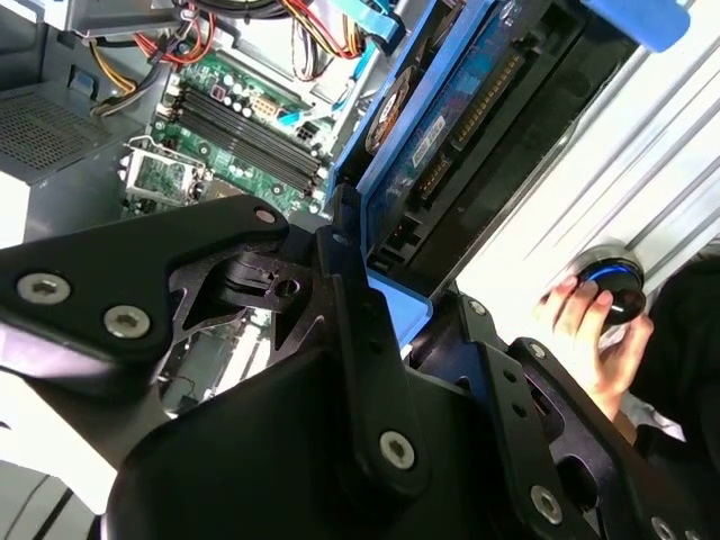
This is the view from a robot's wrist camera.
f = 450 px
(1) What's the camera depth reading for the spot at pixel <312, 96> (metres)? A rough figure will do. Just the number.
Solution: 0.38
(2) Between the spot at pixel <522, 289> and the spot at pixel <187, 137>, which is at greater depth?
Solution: spot at pixel <522, 289>
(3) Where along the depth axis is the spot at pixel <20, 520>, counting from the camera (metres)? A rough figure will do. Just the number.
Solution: 1.21
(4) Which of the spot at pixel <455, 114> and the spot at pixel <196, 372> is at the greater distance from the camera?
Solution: spot at pixel <196, 372>
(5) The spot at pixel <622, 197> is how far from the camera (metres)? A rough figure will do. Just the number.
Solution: 0.41
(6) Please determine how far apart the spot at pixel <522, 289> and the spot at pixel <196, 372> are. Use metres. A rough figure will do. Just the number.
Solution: 0.34
